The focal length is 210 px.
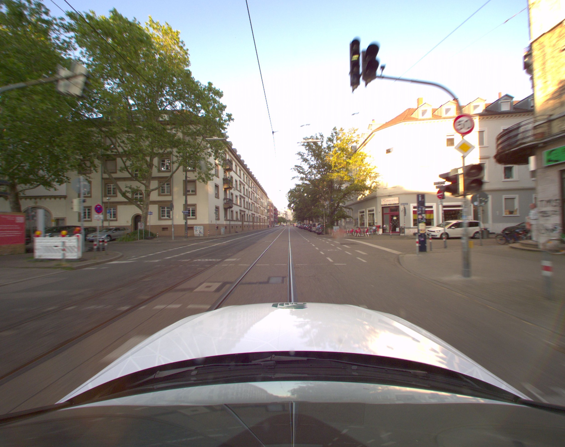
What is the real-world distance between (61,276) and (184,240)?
16058 millimetres

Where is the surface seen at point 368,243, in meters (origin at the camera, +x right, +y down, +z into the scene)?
(5.98, 1.54, 15.40)

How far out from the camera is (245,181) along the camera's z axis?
5142cm

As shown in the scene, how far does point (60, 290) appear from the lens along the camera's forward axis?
5350 millimetres

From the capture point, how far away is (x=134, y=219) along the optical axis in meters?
28.3

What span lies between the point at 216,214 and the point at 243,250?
15533 mm

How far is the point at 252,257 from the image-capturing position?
32.8 feet

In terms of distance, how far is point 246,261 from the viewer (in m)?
8.83

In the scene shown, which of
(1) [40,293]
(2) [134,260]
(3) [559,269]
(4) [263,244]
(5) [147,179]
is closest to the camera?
(1) [40,293]

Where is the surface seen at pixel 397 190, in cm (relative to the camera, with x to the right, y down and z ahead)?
(1220, -343, 2334)

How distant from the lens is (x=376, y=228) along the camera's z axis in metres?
24.7

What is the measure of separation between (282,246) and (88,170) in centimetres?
2555

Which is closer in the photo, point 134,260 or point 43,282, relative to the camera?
point 43,282

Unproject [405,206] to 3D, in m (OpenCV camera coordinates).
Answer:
(11.76, -1.56, 20.91)

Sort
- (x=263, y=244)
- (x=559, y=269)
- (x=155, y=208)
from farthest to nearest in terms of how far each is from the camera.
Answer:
(x=155, y=208) > (x=263, y=244) > (x=559, y=269)

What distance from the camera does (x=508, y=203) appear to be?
21568 millimetres

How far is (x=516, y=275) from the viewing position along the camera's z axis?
5.53m

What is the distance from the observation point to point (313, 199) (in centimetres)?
4242

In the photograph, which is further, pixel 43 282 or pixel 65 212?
pixel 65 212

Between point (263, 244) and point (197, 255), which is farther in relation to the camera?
point (263, 244)

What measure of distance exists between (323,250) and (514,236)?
12.5m

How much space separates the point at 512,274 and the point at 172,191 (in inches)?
1225

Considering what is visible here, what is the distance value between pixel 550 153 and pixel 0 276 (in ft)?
66.9
